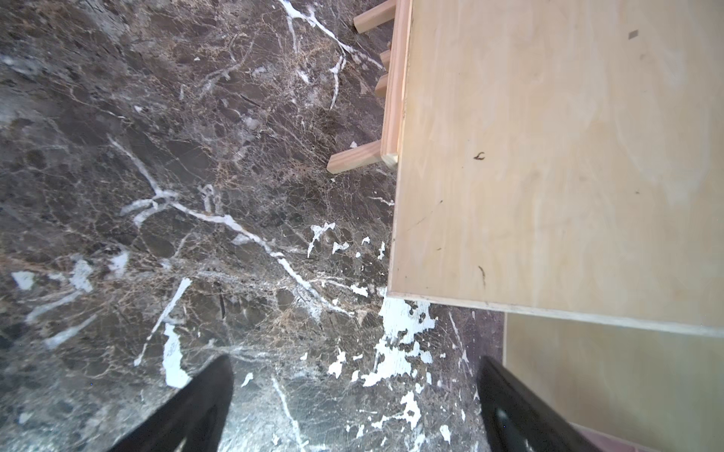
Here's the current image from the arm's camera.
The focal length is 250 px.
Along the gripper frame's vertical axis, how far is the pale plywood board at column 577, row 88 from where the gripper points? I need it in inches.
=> Up 3.5 inches
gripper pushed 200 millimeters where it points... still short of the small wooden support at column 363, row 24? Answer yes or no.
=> Yes
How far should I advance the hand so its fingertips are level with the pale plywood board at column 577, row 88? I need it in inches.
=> 4.0 inches
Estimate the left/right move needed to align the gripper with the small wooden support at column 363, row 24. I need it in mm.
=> Right 12 millimeters
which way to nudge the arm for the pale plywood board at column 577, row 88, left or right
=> Right
